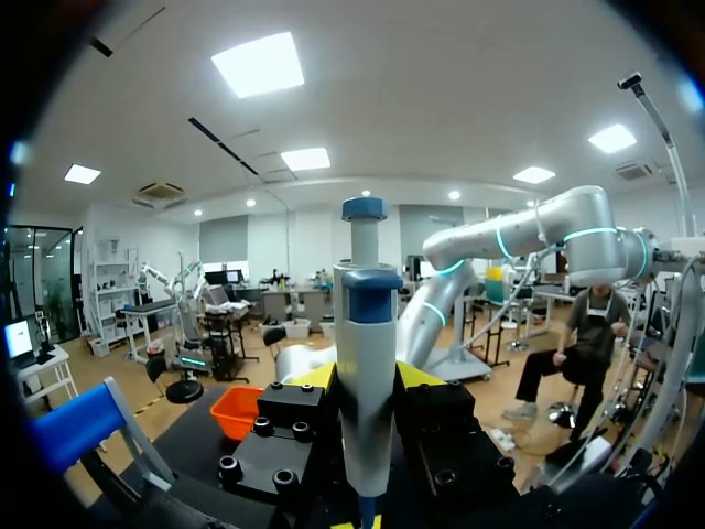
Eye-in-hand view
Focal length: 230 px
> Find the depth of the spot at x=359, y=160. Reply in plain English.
I'd say 3.07 m.
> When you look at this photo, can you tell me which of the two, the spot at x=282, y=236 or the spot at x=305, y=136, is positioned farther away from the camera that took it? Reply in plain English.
The spot at x=282, y=236 is deeper.
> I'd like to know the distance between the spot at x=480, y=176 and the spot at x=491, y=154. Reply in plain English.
Straight line: 0.93 m.
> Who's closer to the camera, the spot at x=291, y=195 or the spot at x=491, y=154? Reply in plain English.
The spot at x=491, y=154 is closer.
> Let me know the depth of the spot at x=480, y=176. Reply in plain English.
Depth: 3.49 m.
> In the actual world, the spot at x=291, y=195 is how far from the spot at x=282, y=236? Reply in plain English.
Straight line: 1.32 m.
